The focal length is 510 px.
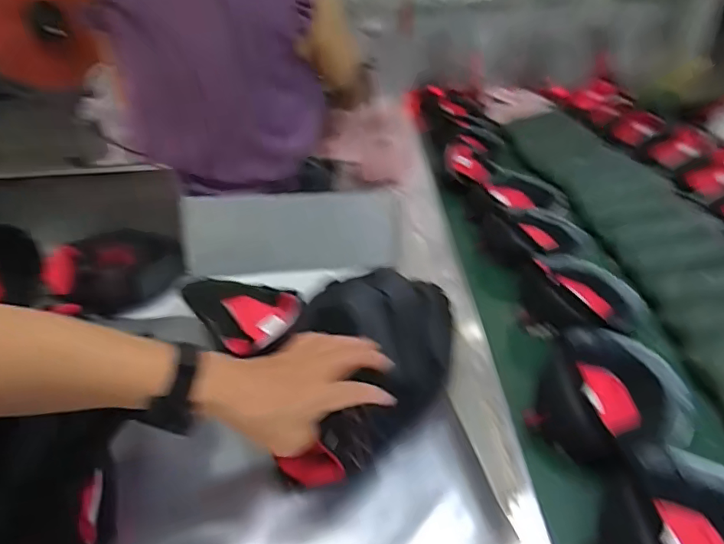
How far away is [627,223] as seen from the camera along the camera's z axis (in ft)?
3.448

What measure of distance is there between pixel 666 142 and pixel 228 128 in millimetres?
1205

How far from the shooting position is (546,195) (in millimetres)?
1162

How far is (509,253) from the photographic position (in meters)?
0.973

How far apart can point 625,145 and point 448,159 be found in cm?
61.3

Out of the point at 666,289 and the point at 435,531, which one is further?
the point at 666,289

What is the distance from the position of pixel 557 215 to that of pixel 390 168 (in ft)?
1.501

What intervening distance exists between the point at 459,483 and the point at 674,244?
687mm

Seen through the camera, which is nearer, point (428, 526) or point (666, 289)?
point (428, 526)

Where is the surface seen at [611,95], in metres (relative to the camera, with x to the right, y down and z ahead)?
(0.912, -0.646, 1.857)

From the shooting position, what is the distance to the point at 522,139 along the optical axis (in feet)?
5.749

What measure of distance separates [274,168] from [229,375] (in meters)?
0.613

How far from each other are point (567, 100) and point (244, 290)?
1.680m

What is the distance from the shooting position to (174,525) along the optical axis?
49.8 cm

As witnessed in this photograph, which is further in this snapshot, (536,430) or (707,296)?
(707,296)

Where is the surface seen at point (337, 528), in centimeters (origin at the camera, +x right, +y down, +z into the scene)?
(-2.5, 25.8, 51.1)

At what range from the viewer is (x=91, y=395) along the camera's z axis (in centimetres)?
37.0

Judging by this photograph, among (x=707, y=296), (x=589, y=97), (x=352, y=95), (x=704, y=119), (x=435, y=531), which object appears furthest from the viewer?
(x=589, y=97)

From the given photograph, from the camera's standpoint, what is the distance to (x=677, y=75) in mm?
1819

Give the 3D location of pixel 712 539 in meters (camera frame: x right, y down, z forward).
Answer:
(0.353, 0.269, 0.511)

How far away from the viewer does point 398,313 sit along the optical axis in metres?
0.572

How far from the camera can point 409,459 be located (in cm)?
56.8

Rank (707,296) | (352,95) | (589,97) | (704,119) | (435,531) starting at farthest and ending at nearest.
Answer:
(589,97), (704,119), (352,95), (707,296), (435,531)
